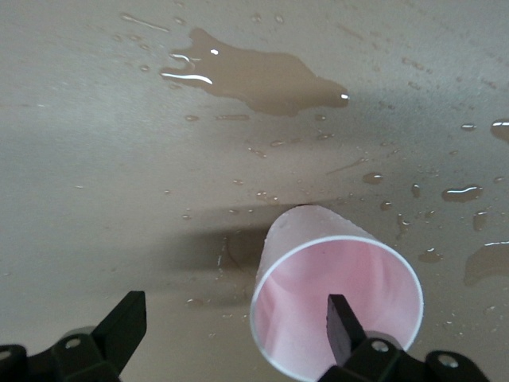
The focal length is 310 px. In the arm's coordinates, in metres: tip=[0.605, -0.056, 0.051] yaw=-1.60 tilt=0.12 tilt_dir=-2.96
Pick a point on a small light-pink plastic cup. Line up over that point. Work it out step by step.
Small light-pink plastic cup: at (316, 256)
Spot straight below the gripper: (240, 264)
Offset right in the picture ~ 0.055 m
Offset up in the picture ~ 0.007 m
Picture right, in the arm's axes = (cos(yaw), sin(yaw)) = (cos(-1.60), sin(-1.60)) = (-0.029, -1.000)
Picture up, in the arm's axes = (-sin(yaw), cos(yaw)) = (1.000, -0.029)
Move = offset right * picture right + offset up * picture up = 0.055 * (-0.029, -1.000) + 0.007 * (1.000, -0.029) = (0.005, -0.055) m
Goal = tip + move = (0.605, -0.056) + (0.005, -0.055) = (0.610, -0.111) m
Length of the move = sqrt(0.005**2 + (-0.055)**2) = 0.055 m
Lined up before the move (within 0.02 m)? 0.055 >= 0.02, so no
